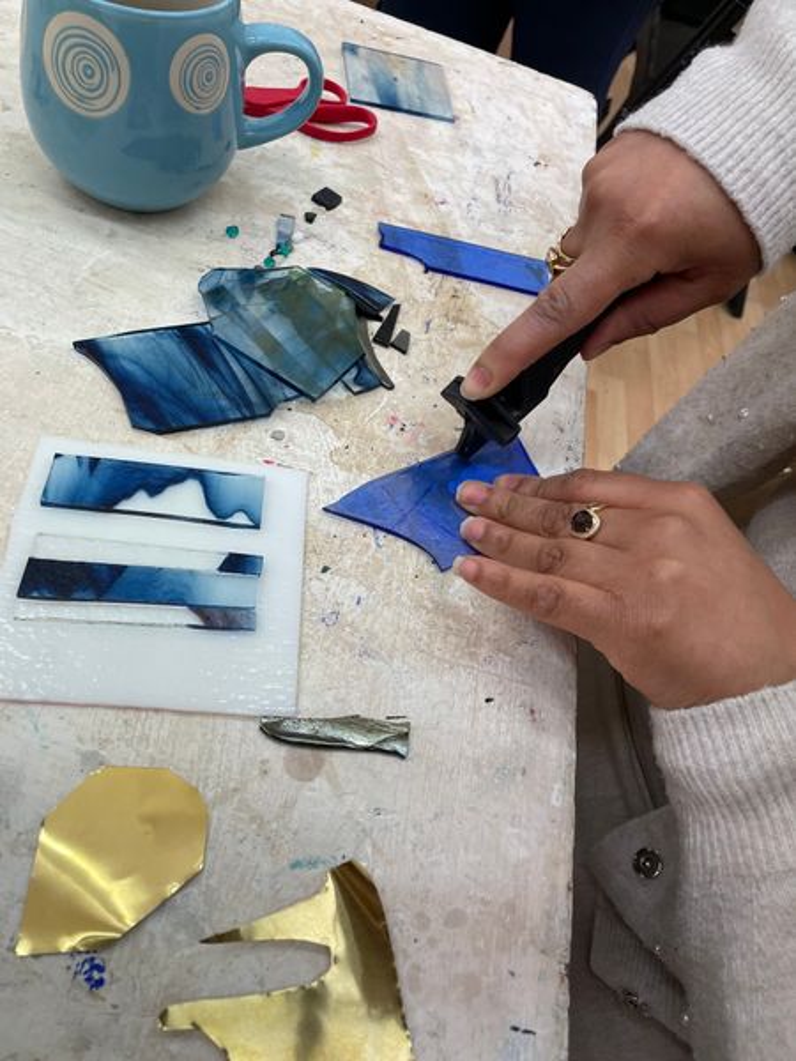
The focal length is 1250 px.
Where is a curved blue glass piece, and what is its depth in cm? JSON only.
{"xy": [430, 497], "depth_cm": 47.8}
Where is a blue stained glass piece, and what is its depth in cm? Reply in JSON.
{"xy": [184, 377], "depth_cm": 48.1}
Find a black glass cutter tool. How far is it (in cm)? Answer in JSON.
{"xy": [513, 396], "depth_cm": 48.3}
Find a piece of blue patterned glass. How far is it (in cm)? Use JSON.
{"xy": [145, 589], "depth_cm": 41.9}
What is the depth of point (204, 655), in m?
0.413
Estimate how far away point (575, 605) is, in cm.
43.7
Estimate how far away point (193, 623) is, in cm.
41.8
